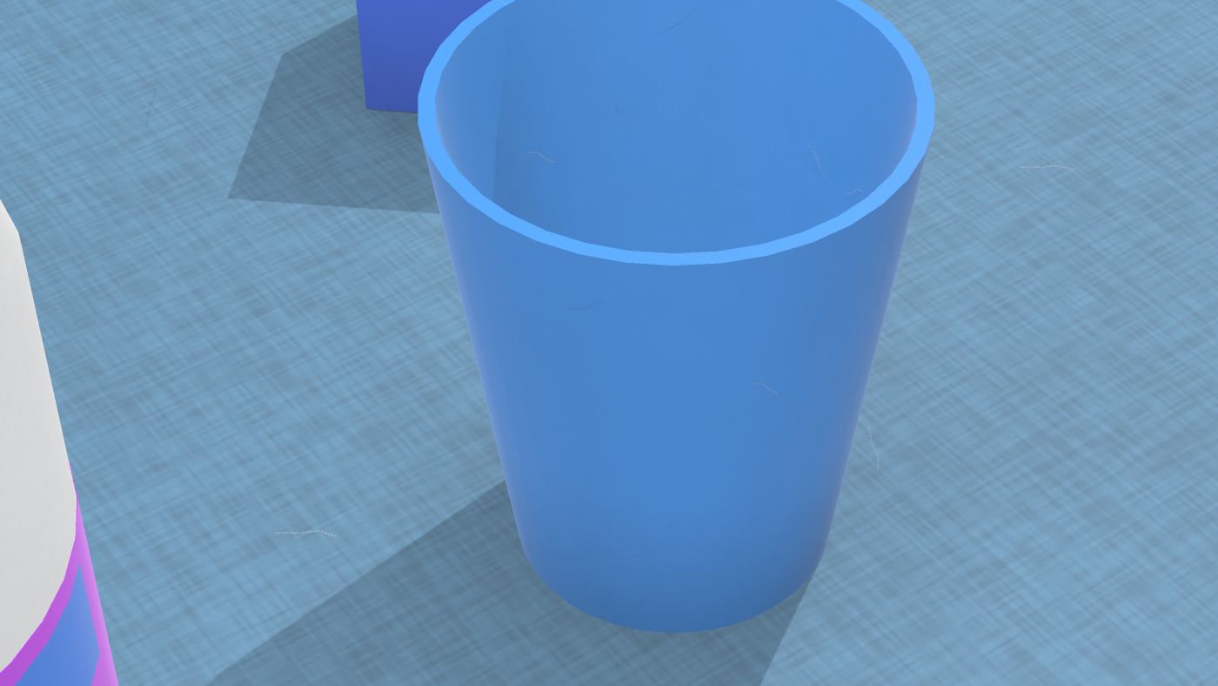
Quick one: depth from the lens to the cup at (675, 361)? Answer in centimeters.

The depth is 42.6 cm.

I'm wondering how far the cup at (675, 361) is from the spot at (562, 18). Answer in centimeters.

About 8.1 cm apart.

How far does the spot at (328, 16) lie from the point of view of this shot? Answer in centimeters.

The camera is 64.1 cm from the spot at (328, 16).

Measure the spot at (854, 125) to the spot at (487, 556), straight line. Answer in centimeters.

Looks like 11.2 cm.

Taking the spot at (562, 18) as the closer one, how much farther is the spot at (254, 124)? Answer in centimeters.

13.5 cm more distance.

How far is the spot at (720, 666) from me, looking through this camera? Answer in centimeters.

I'd say 48.1 cm.

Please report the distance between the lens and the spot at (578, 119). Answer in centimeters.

It's roughly 48.6 cm from the lens.

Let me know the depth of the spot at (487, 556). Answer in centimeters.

50.3 cm, roughly.

